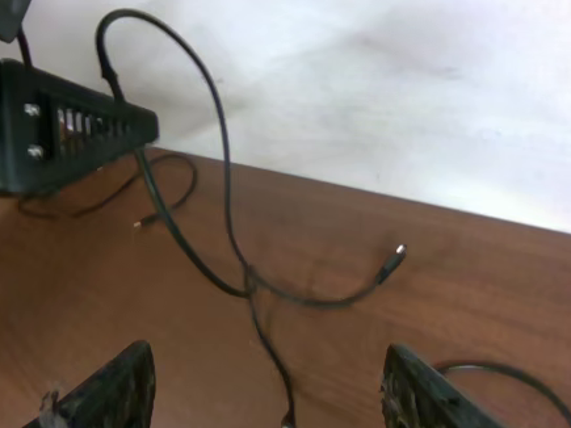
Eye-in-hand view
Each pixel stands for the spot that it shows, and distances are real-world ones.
Estimate the distance that separates the spot at (222, 307) and the spot at (331, 397).
17.4 cm
How far back from the lens is the spot at (530, 365)?
39.0 cm
Compute the depth of the spot at (205, 99) in camera coordinates.
55.6 cm
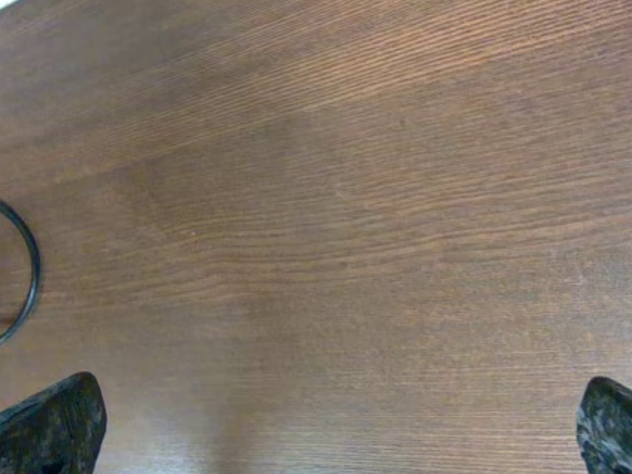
Estimate the distance that separates the spot at (197, 170) and the spot at (365, 418).
19.5 cm
How far back from the lens is the spot at (391, 102)?
27.3 cm
Compute the depth of the spot at (38, 377) in camera coordinates.
42.1 cm
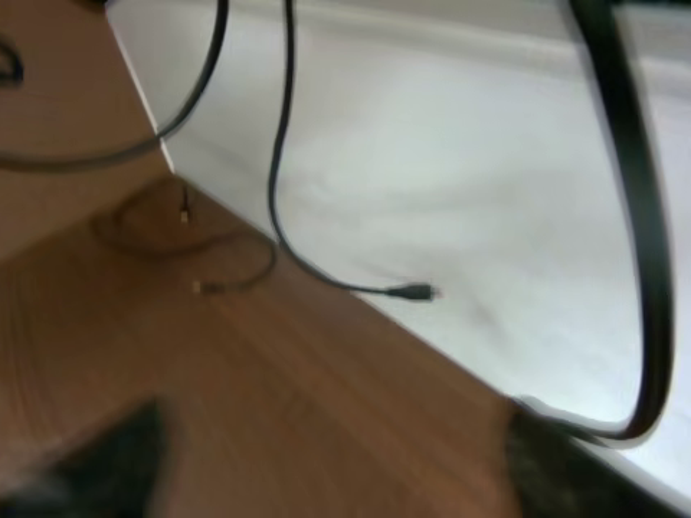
Estimate the distance that separates the spot at (304, 210) and the spot at (199, 176).
34.0 cm
How far back from the lens is the spot at (471, 177)?
39.6 cm
Compute the depth of the spot at (526, 137) in camera coordinates.
33.9 cm
